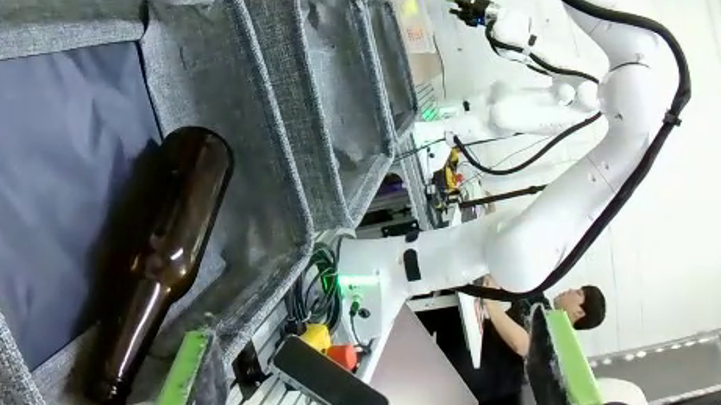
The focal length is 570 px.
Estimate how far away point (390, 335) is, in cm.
113.1
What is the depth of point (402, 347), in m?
1.157
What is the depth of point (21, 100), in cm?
29.5
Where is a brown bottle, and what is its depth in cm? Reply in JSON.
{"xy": [146, 283], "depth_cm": 32.2}
